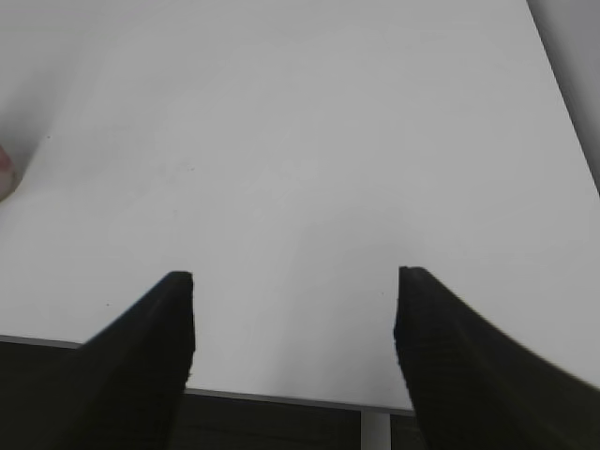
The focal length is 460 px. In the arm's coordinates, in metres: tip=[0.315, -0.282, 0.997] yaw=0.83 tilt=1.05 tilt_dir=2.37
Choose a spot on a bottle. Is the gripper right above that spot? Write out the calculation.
Bottle: at (5, 169)
Going straight down, the gripper lands at: (270, 449)
Gap right in the image ≈ -0.247 m
Gap up in the image ≈ 0.230 m
Image right, in the arm's axes = (cos(yaw), sin(yaw)) = (cos(0.83), sin(0.83)) = (0.675, 0.738)
Image up, in the arm's axes = (-sin(yaw), cos(yaw)) = (-0.738, 0.675)
Move = gap right × image right + gap up × image up = -0.247 × (0.675, 0.738) + 0.230 × (-0.738, 0.675) = (-0.336, -0.027) m
New position = tip + move = (0.315, -0.282) + (-0.336, -0.027) = (-0.021, -0.309) m
Distance to move = √((-0.336)² + (-0.027)²) = 0.337 m
Lined up (within 0.02 m)? 0.337 ≥ 0.02, so no
